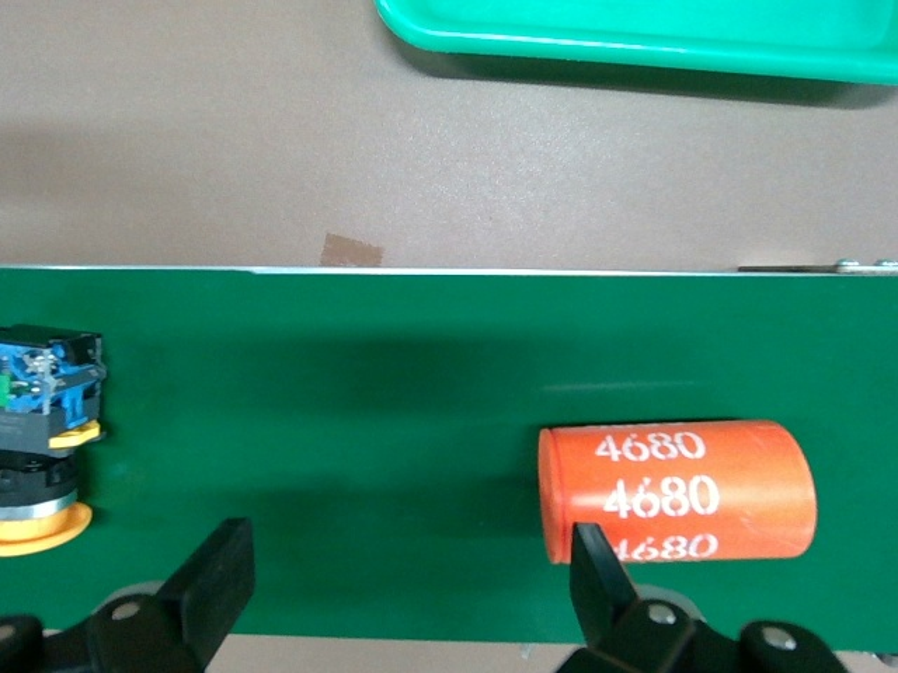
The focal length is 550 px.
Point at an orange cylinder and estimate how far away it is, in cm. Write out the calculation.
Pixel: (721, 490)
Opposite edges: (541, 496), (813, 487)
Size in the image = √((813 − 541)² + (496 − 487)²) = 272 px
Actual size ≈ 8.5 cm
Depth = focal length × actual size / size in the image = 550 × 8.5 / 272 = 17.2 cm
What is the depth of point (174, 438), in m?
0.209
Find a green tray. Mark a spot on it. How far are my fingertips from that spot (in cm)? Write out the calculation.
Where the fingertips would meet: pixel (416, 536), depth ≈ 16.4 cm
Green tray: pixel (362, 414), depth ≈ 20.6 cm
Forward = object depth − fingertip depth = 20.6 − 16.4 = 4.2 cm
Right of the fingertips ≈ -2.3 cm
Down from the fingertips ≈ -3.1 cm
Distance = √(forward² + right² + down²) = √(4.2² + (-2.3)² + (-3.1)²) = 5.7 cm
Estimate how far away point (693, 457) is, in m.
0.175
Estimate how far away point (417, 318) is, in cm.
20.0
